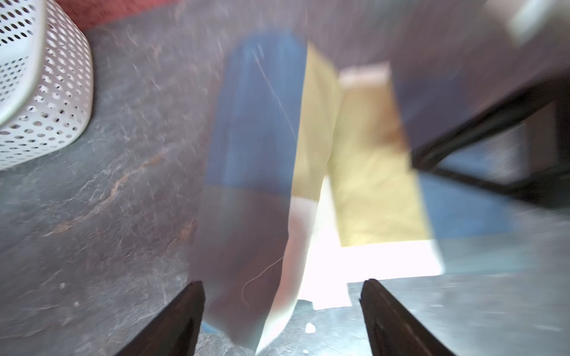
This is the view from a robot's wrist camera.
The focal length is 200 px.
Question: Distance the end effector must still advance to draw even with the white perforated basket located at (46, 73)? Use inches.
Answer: 7.3 in

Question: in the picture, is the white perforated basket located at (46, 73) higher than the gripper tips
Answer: yes

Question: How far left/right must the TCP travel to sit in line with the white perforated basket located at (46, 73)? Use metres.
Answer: 0.264 m to the left

